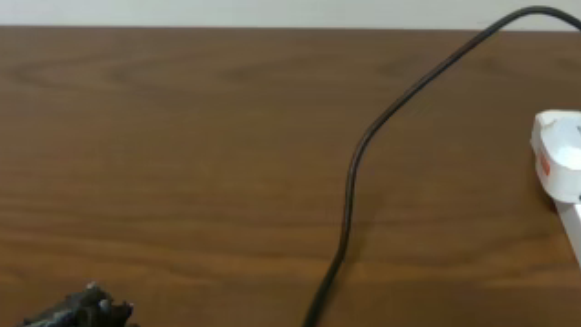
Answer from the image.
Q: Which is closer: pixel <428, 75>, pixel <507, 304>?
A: Pixel <507, 304> is nearer the lens.
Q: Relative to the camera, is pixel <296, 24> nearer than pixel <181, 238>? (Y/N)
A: N
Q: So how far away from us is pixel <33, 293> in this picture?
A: Depth: 34.6 centimeters.
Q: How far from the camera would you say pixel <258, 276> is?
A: Approximately 33.7 centimeters.
